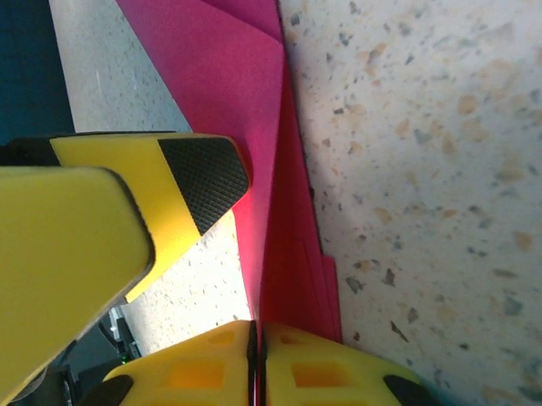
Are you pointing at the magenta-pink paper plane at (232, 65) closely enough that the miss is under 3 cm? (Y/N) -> N
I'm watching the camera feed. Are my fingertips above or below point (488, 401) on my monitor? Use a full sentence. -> The fingertips appear above point (488, 401) in the image.
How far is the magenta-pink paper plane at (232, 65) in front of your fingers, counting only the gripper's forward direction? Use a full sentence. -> To be level with the magenta-pink paper plane at (232, 65), the gripper must still advance 2.6 cm.
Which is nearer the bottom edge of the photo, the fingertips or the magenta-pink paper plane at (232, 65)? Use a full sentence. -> The fingertips are nearer the bottom of the photo than the magenta-pink paper plane at (232, 65).
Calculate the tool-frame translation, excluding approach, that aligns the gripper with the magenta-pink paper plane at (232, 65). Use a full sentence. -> Aligning the claw with the magenta-pink paper plane at (232, 65) in the tool frame takes 0.6 cm left and 6.4 cm up.
